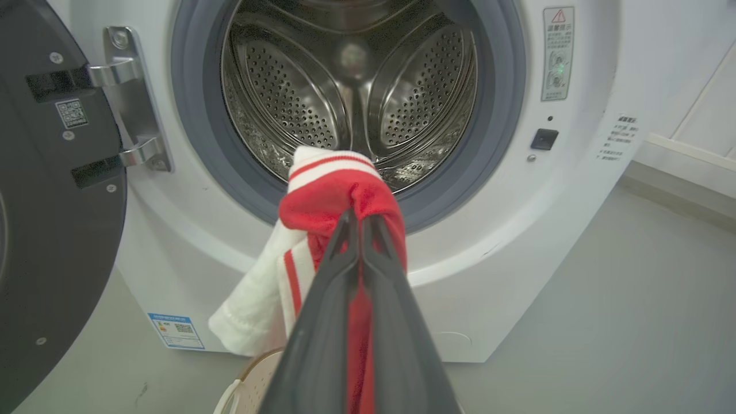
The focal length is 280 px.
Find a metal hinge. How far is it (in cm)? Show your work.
Pixel: (118, 76)
Edge pixels: (104, 30), (142, 164)
Span in the image = sqrt((142 - 104)^2 + (164 - 30)^2) = 139 px
Real span ≈ 12.1 cm
Depth = focal length * real span / span in the image = 280 * 12.1 / 139 = 24.4 cm
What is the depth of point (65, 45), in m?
0.194
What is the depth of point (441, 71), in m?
0.686
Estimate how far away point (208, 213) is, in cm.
35.0
